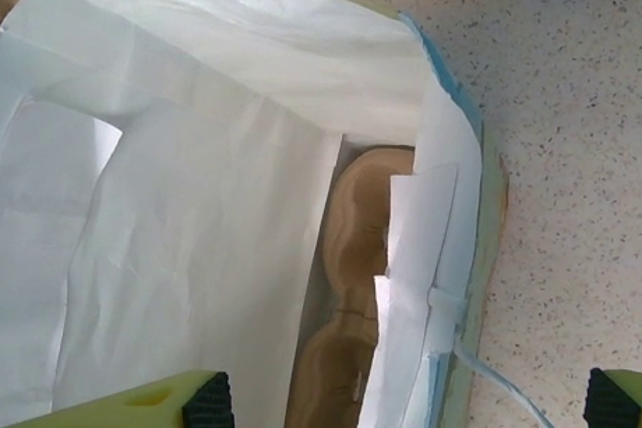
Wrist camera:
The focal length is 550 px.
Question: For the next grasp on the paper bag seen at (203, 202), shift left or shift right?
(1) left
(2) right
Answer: 1

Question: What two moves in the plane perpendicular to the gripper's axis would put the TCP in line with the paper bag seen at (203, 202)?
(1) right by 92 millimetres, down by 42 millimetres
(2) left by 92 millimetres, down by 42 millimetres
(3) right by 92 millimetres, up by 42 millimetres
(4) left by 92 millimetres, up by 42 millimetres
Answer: 2

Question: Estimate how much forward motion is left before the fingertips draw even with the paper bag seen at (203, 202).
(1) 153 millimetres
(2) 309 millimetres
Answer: 1

